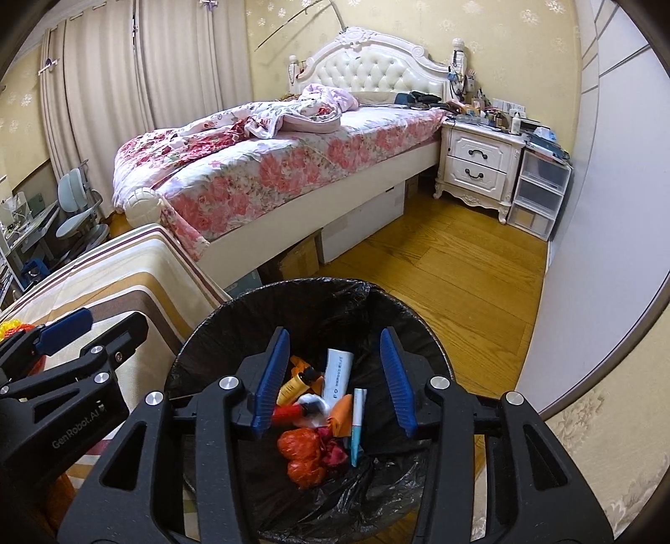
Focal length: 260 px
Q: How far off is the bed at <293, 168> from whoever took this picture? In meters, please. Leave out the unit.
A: 0.743
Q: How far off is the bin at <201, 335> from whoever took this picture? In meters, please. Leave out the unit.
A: 0.245
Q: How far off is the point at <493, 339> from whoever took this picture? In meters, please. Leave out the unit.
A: 0.799
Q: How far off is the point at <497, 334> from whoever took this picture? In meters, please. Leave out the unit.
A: 0.811
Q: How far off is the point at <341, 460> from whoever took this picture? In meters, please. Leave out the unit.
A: 0.224
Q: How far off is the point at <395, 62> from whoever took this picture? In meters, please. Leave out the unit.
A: 1.492
